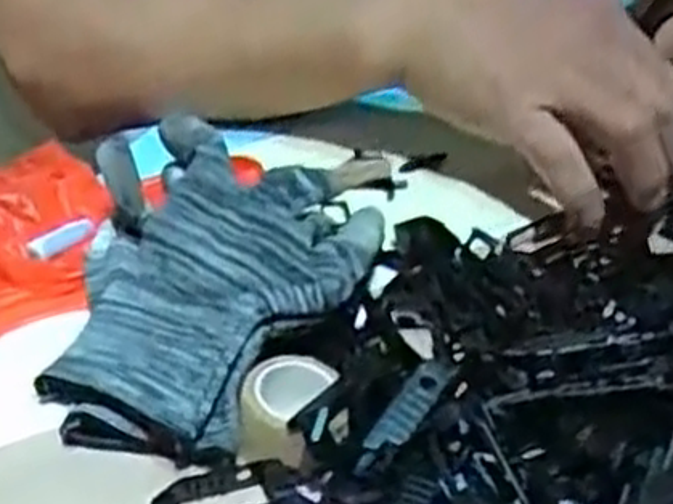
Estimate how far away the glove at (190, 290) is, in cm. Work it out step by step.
Edges: (204, 122), (116, 451)
Real span ≈ 12.9 cm
Span in pixels = √((204 - 116)² + (451 - 122)²) = 341 px
Focal length ≈ 1060 px
Depth = focal length × real span / span in pixels = 1060 × 12.9 / 341 = 40.1 cm
